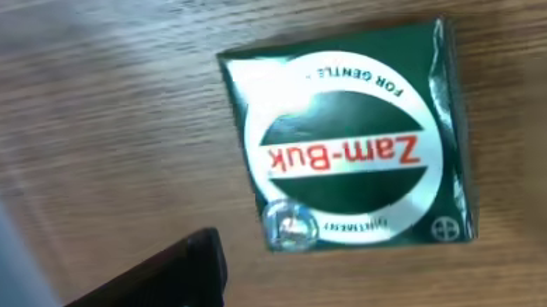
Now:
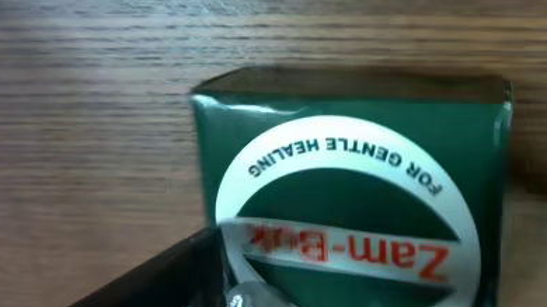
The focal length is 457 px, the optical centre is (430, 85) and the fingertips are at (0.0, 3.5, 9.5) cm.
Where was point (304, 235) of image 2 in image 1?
[311, 150]
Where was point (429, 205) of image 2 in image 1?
[397, 105]
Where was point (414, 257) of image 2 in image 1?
[393, 148]
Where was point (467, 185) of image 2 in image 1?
[421, 85]
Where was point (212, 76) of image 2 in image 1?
[232, 48]
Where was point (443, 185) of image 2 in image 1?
[403, 88]
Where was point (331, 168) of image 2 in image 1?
[323, 92]
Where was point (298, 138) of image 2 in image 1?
[296, 74]
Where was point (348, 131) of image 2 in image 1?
[330, 61]
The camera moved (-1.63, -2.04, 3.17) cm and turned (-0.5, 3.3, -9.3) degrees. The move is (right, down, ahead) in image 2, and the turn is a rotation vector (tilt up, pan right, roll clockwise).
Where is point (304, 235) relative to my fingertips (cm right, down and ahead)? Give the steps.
Match in image 1: (311, 150)
Lens distortion: small
Corrected for the turn = (311, 150) rotated by (0.5, -3.3, 9.3) degrees = (274, 124)
Parallax in y = 124 - 235 = -111 px
Pixels from centre = 124 - 85 = 39 px
Depth = (focal length × move down - pixels from centre × move ahead) / parallax = (457 × (-2.04) - 39 × 3.17) / (-111) = (-932.28 - 123.63) / (-111) = -1055.91 / (-111) = 9.5 cm
Right of the camera = (x - centre x) × depth / focal length = (304 - 430) × 9.5 / 457 = -2.6 cm
Down from the camera = (y - centre y) × depth / focal length = (235 - 85) × 9.5 / 457 = 3.1 cm
Offset = (right, down, depth) - fingertips = (-2.6, 3.1, 9.5) - (0.0, 3.5, 9.5) = (-2.6, -0.4, 0.0) cm
Between the fingers? maybe
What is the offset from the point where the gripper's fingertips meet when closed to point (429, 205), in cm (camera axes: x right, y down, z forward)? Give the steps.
Match in image 1: (397, 105)
Lens distortion: small
Corrected for the turn = (397, 105) rotated by (0.5, -3.3, 9.3) degrees = (368, 93)
Parallax in y = 93 - 205 = -112 px
Pixels from centre = 93 - 85 = 8 px
Depth = (focal length × move down - pixels from centre × move ahead) / parallax = (457 × (-2.04) - 8 × 3.17) / (-112) = (-932.28 - 25.36) / (-112) = -957.64 / (-112) = 8.6 cm
Right of the camera = (x - centre x) × depth / focal length = (429 - 430) × 8.6 / 457 = 0.0 cm
Down from the camera = (y - centre y) × depth / focal length = (205 - 85) × 8.6 / 457 = 2.3 cm
Offset = (right, down, depth) - fingertips = (0.0, 2.3, 8.6) - (0.0, 3.5, 9.5) = (0.0, -1.2, -0.9) cm
Between the fingers? maybe
